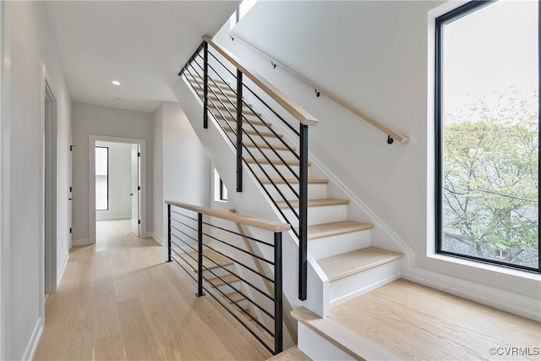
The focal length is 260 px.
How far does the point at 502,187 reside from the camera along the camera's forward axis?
1.73m

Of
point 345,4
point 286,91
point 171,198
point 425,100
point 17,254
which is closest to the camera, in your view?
point 17,254

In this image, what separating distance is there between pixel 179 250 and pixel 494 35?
4608mm

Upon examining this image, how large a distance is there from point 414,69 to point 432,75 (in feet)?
0.45

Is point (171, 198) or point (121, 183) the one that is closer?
point (171, 198)

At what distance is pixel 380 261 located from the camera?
1900 millimetres

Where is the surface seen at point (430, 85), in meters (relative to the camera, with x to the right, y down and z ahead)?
(1.21, -0.72, 2.00)

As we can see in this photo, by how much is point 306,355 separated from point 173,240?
12.4 ft

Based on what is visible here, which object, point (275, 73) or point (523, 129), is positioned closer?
point (523, 129)

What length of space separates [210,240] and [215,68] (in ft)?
10.6

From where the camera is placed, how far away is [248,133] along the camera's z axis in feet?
9.06

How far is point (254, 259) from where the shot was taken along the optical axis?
249cm

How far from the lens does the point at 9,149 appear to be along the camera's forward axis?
1.28 m

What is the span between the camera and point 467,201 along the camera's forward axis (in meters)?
1.90

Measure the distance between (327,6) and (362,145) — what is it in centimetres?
158

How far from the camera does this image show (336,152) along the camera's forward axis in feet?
8.83

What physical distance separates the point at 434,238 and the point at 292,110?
1.48 m

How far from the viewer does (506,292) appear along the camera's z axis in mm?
1597

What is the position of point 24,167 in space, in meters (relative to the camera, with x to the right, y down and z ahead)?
(-1.45, -0.08, 1.57)

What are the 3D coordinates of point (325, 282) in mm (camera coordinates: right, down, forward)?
(305, 563, 1457)

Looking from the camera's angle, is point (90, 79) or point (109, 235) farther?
point (109, 235)

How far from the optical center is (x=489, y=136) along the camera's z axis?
5.89ft

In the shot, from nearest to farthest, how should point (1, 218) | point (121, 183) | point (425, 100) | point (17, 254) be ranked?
point (1, 218) → point (17, 254) → point (425, 100) → point (121, 183)
